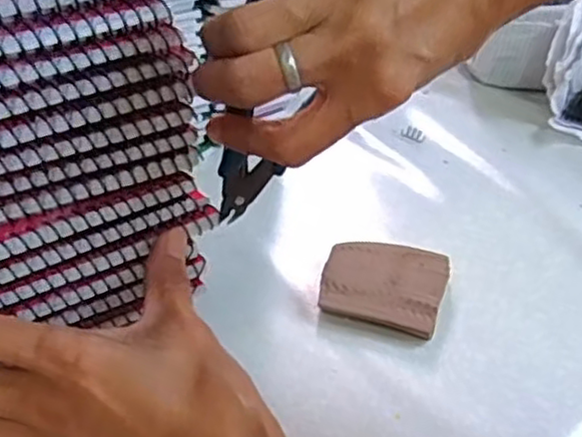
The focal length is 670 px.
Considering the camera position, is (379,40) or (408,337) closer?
(379,40)

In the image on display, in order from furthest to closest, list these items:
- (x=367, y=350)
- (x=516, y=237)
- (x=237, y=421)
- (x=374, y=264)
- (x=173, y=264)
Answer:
(x=516, y=237) > (x=374, y=264) > (x=367, y=350) > (x=173, y=264) > (x=237, y=421)

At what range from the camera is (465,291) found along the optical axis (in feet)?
1.69

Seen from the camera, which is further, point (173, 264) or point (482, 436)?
point (482, 436)

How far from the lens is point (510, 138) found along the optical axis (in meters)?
0.73

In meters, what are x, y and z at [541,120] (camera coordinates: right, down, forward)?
(0.290, -0.114, 0.764)

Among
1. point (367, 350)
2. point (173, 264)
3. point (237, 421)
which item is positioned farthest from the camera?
point (367, 350)

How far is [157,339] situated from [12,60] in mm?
113

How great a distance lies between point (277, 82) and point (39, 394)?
14.4 centimetres

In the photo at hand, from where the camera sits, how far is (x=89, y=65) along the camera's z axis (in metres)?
0.27

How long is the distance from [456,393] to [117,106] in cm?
27.8

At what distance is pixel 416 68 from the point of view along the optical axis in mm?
262

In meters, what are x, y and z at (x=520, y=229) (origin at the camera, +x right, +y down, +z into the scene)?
(0.207, 0.009, 0.592)

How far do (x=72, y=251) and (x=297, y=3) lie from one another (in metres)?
0.14

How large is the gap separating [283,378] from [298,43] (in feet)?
0.84

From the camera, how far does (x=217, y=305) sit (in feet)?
1.64

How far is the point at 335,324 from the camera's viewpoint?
1.582 feet

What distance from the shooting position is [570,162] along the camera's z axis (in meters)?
0.69

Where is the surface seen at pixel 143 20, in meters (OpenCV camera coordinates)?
(-0.053, -0.073, 0.270)

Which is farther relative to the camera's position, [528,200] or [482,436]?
[528,200]

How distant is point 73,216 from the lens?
0.963 feet

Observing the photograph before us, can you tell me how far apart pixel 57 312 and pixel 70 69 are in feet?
0.35

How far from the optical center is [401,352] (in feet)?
1.51
